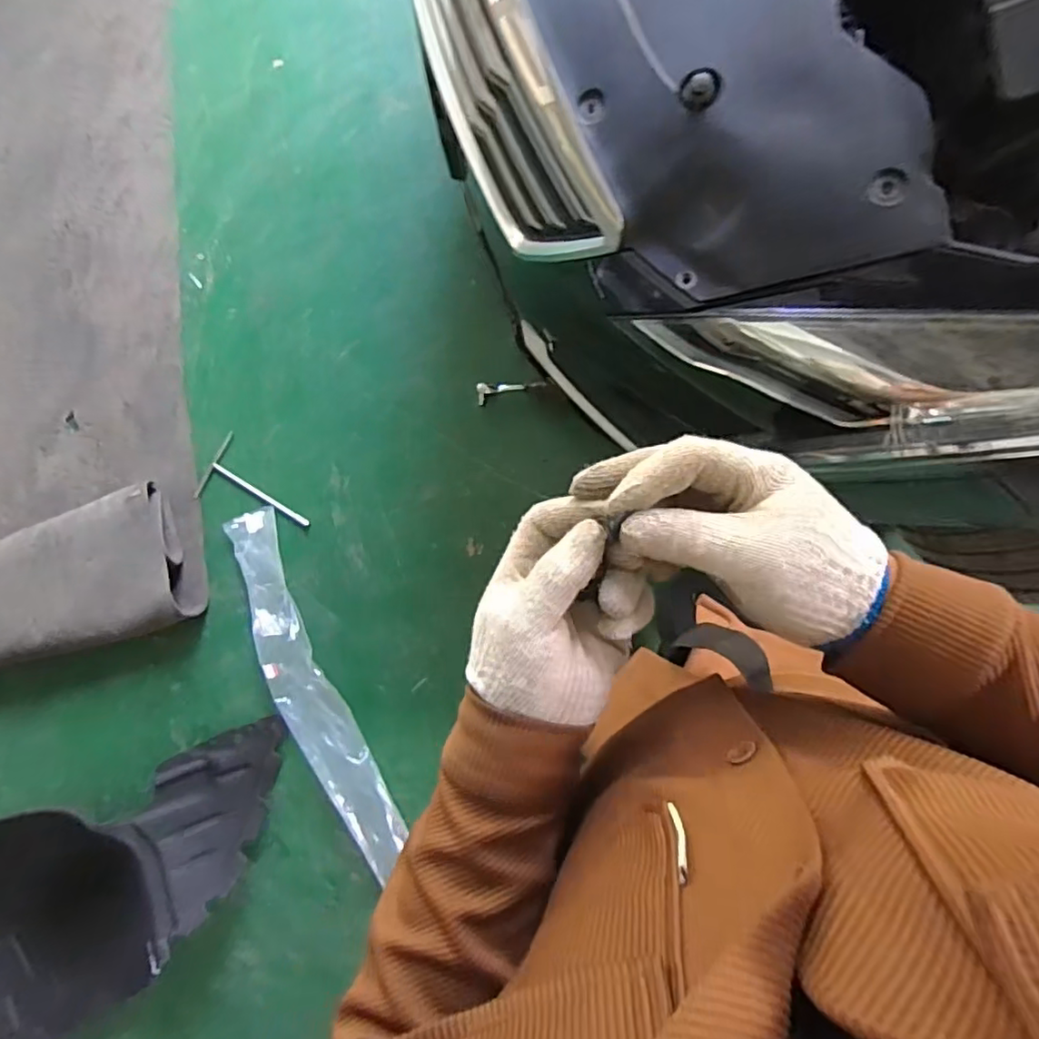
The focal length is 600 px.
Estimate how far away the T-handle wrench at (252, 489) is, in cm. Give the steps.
Edges: (225, 435), (307, 530)
True size across the view ≈ 31.0 cm
Size in pixels = √((307 − 225)² + (530 − 435)²) = 125 px
Distance = focal length × true size ÷ size in pixels = 600 × 31.0 ÷ 125 = 148.8 cm
